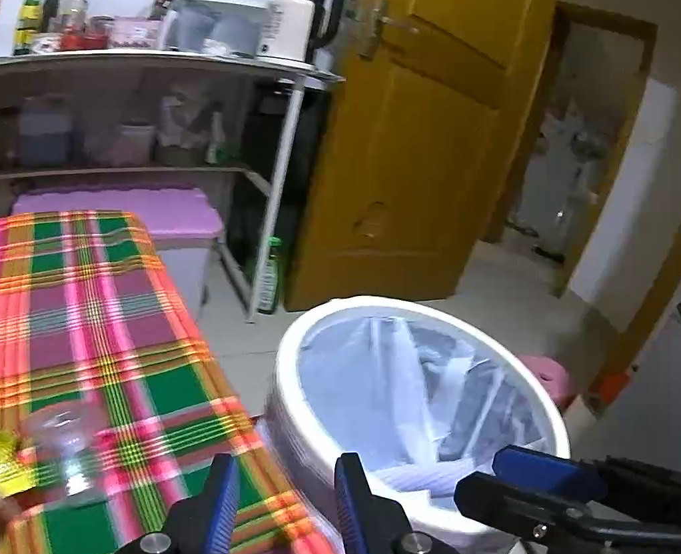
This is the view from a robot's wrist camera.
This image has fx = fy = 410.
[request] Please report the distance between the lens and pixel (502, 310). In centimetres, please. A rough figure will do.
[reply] approximately 186 centimetres
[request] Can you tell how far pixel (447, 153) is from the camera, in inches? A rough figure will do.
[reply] approximately 52 inches
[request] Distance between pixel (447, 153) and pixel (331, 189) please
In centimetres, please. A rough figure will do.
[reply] approximately 45 centimetres
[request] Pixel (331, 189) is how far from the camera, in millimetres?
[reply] approximately 1143 millimetres
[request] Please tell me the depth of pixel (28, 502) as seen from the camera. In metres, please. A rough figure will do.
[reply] approximately 0.13 metres
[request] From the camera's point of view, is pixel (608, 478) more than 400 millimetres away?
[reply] no
